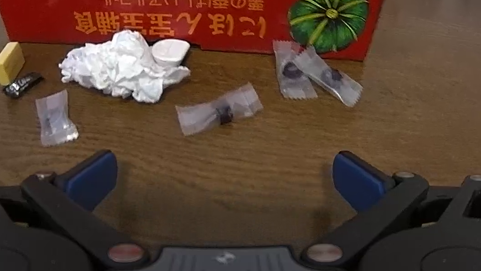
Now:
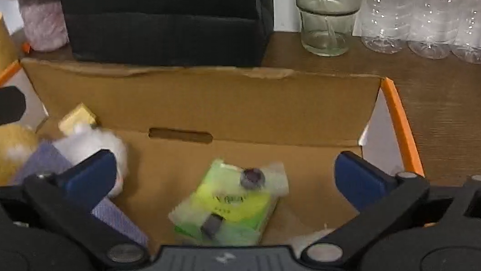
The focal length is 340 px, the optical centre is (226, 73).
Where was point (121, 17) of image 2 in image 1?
out of view
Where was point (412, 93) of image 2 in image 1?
out of view
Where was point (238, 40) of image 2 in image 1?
out of view
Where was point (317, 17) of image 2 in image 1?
out of view
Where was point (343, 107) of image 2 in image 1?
out of view
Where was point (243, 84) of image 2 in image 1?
out of view
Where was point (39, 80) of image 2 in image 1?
out of view
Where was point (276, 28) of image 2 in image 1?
out of view
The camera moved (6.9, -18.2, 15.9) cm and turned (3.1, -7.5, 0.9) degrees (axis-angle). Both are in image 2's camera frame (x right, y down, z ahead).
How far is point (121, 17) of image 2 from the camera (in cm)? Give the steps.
Same point in image 1: out of view, so can't triangulate
Depth ≈ 38.2 cm
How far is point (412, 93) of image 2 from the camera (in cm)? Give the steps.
Same point in image 1: out of view, so can't triangulate
Depth ≈ 31.7 cm
